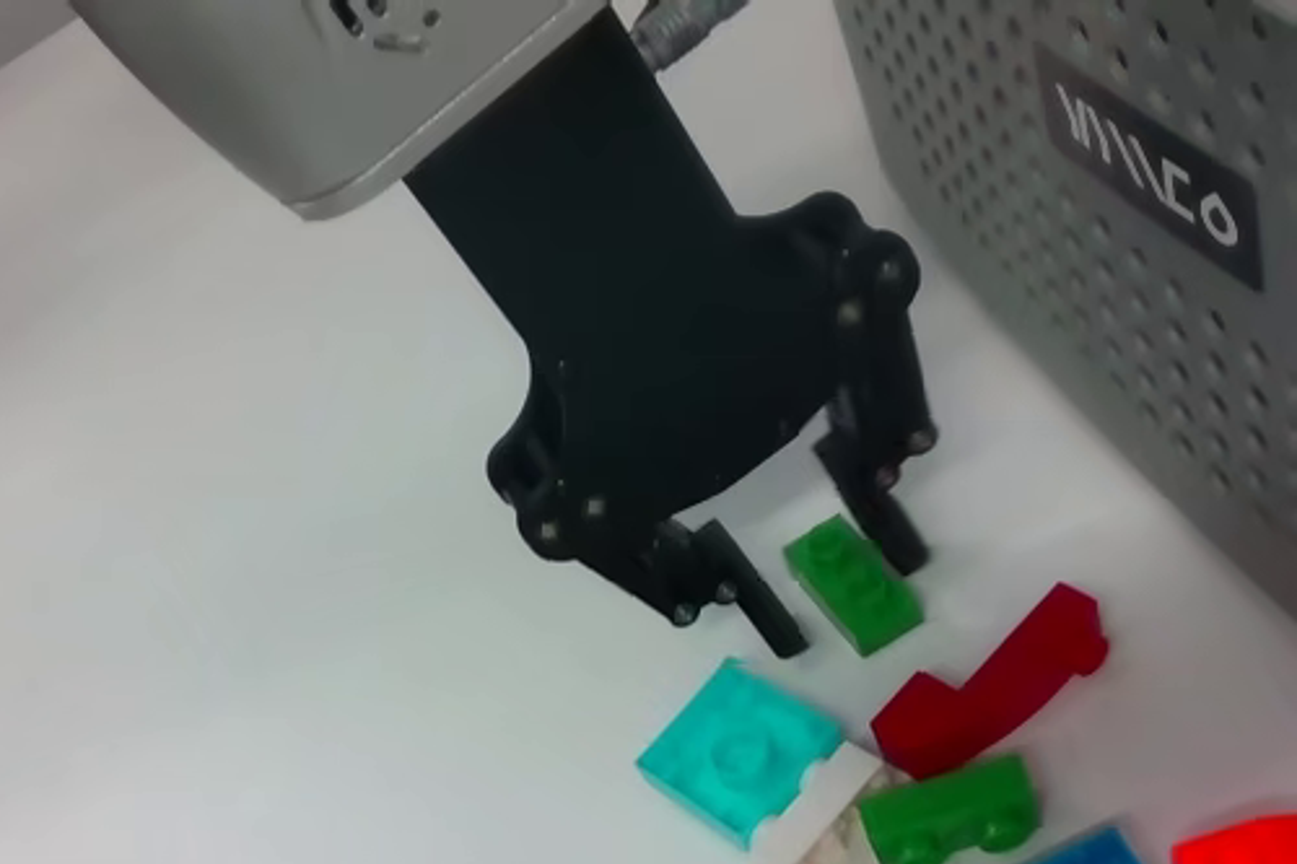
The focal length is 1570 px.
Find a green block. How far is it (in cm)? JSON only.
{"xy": [844, 572], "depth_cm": 34.9}
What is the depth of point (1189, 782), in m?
0.303
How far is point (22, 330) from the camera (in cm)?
56.5
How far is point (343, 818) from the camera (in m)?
0.381
